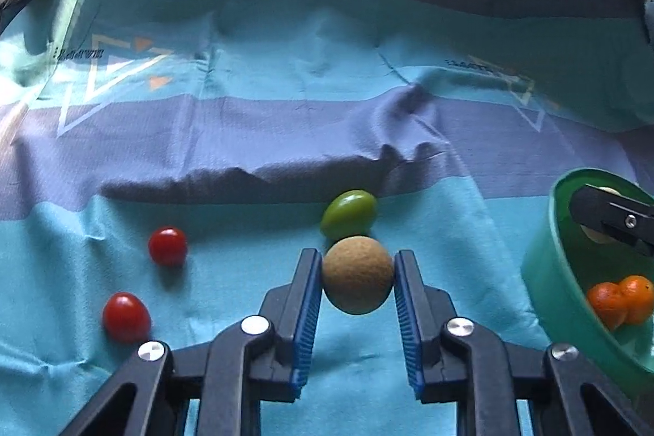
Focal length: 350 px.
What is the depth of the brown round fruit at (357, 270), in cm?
12.1
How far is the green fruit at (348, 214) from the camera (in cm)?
25.0
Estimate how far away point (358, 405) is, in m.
0.17
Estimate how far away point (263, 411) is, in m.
0.15
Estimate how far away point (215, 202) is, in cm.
23.8
